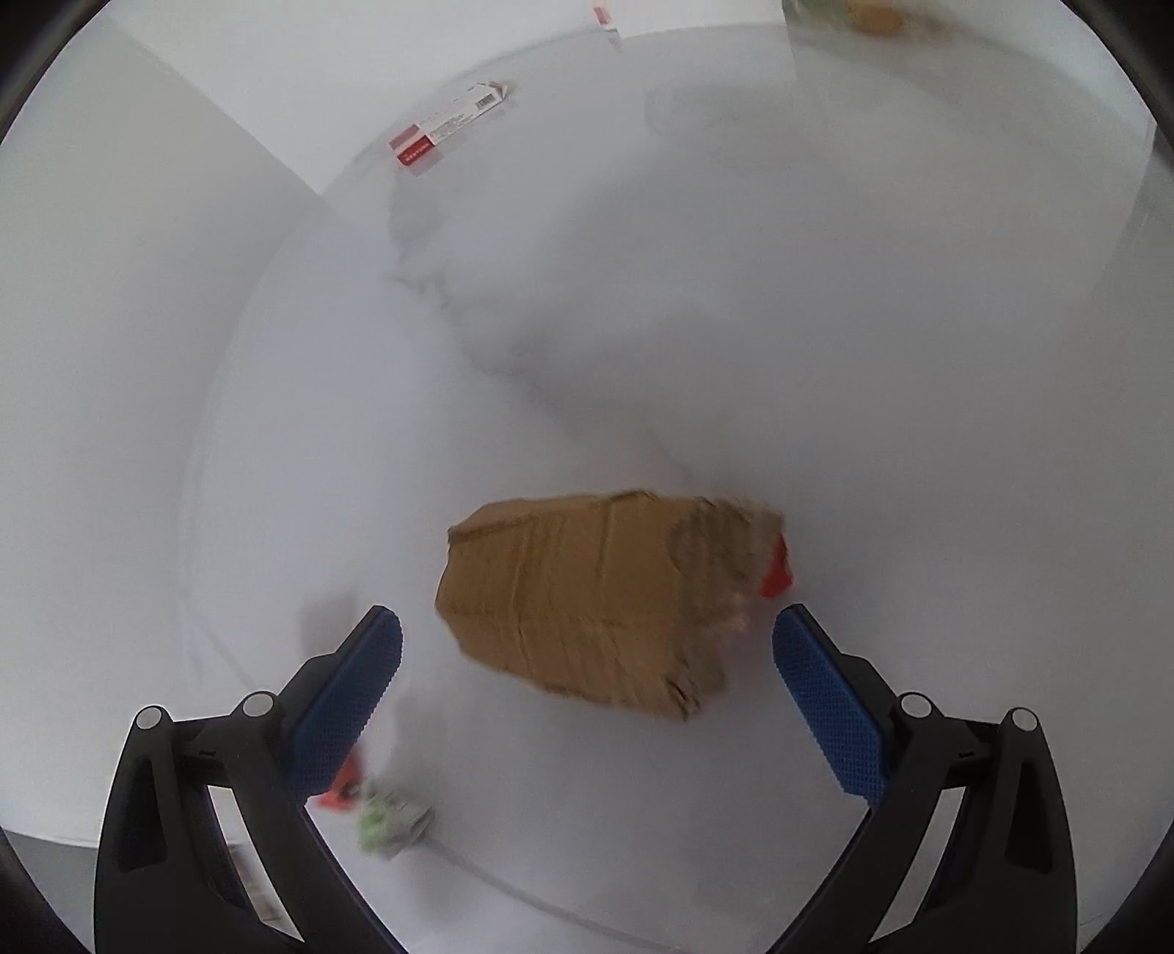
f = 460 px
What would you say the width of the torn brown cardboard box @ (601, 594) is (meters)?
0.055
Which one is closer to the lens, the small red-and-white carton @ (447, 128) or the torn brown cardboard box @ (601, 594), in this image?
torn brown cardboard box
